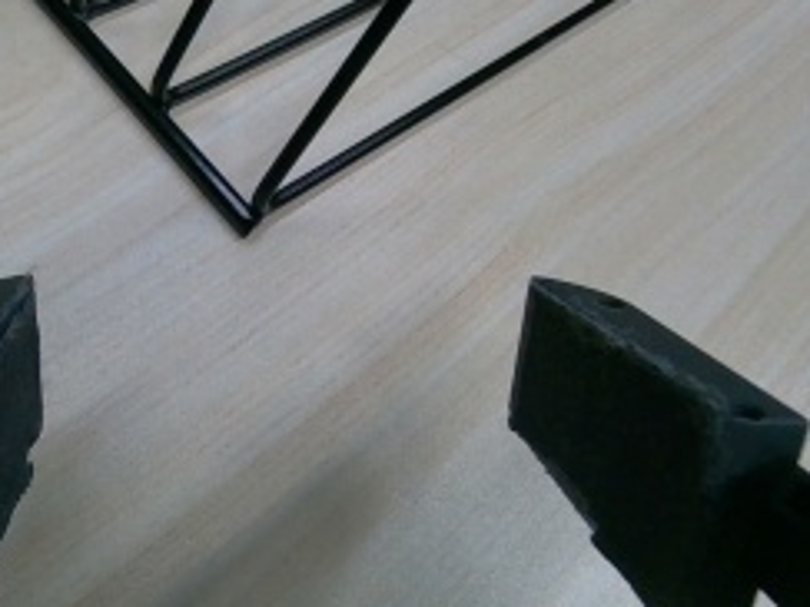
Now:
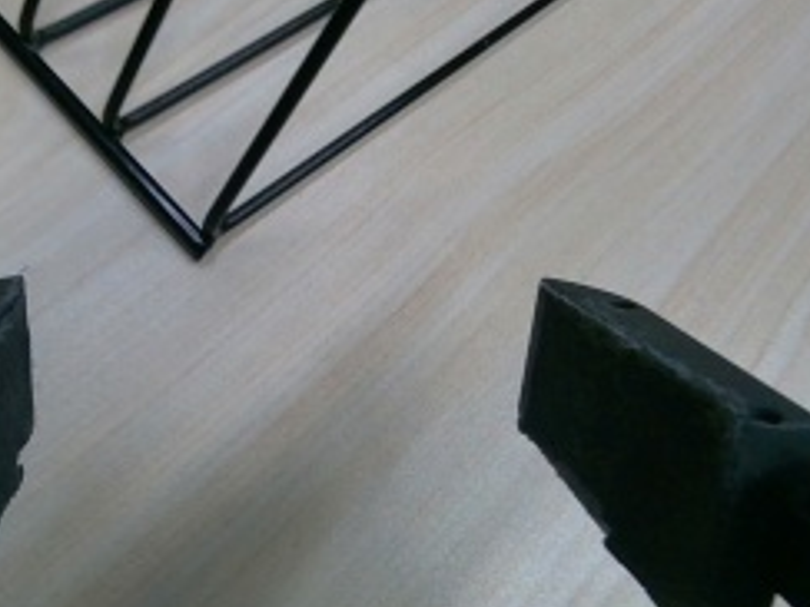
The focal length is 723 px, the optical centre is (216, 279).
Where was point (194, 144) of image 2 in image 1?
[242, 121]
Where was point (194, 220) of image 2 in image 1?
[242, 196]
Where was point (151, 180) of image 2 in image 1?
[198, 154]
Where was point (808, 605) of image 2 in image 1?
on the gripper
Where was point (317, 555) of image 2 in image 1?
[365, 549]
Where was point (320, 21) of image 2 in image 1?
[372, 9]
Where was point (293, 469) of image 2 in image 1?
[341, 457]
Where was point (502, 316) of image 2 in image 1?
hidden
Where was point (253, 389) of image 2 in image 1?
[300, 371]
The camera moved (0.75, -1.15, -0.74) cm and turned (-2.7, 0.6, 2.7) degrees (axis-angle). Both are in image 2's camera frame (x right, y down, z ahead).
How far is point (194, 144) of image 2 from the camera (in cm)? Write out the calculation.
Same point in image 1: (242, 121)
Lens distortion: small
With the camera's turn undone = (242, 121) rotated by (2.7, -0.6, -2.7) degrees = (226, 84)
Disparity in y = 84 − 144 = -60 px
Pixels from centre = 84 − 279 = -195 px
Depth = (focal length × move down − pixels from centre × move ahead) / disparity = (723 × (-1.15) − (-195) × (-0.74)) / (-60) = (-831.45 − 144.3) / (-60) = -975.75 / (-60) = 16.3 cm
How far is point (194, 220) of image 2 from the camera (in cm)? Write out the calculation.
Same point in image 1: (242, 196)
Lens distortion: small
With the camera's turn undone = (242, 196) rotated by (2.7, -0.6, -2.7) degrees = (230, 160)
Disparity in y = 160 − 220 = -60 px
Pixels from centre = 160 − 279 = -119 px
Depth = (focal length × move down − pixels from centre × move ahead) / disparity = (723 × (-1.15) − (-119) × (-0.74)) / (-60) = (-831.45 − 88.06) / (-60) = -919.51 / (-60) = 15.3 cm
